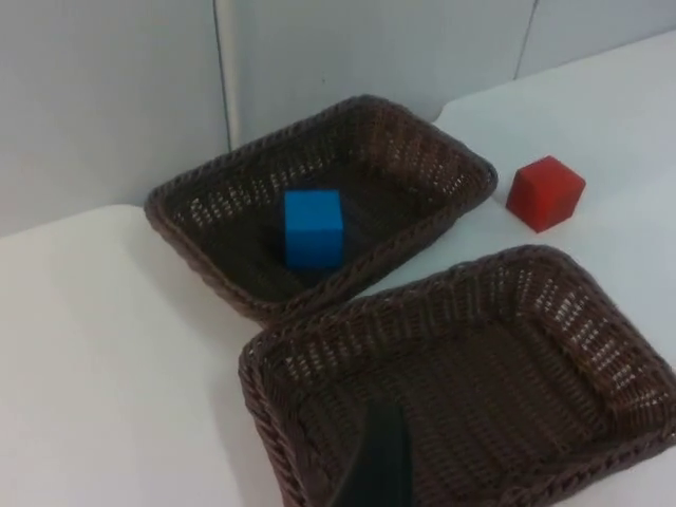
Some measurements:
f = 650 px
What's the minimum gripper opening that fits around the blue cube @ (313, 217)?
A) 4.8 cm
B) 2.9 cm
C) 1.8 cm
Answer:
A) 4.8 cm
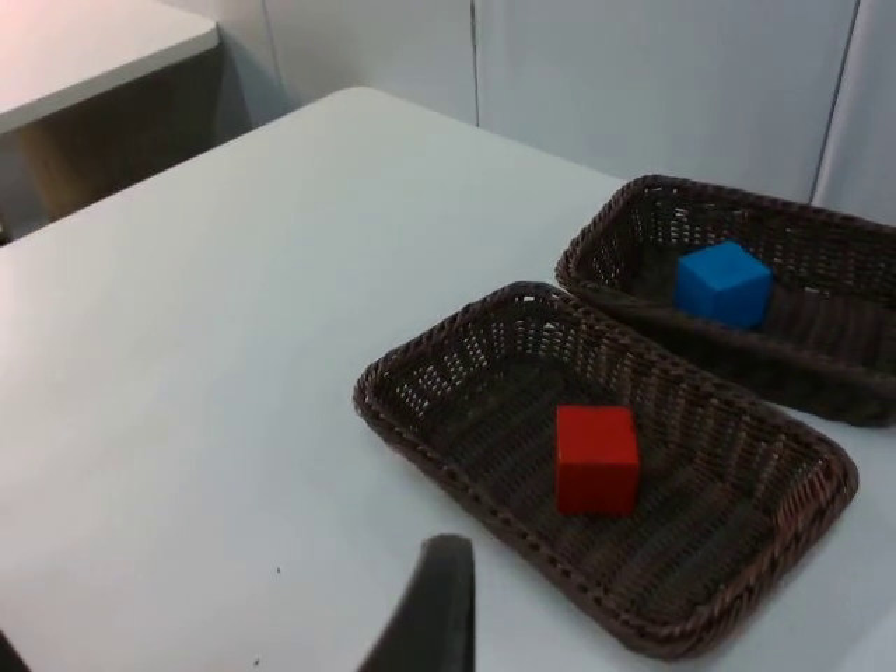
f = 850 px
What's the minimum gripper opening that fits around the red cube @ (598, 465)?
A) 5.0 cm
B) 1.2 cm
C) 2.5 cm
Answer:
A) 5.0 cm
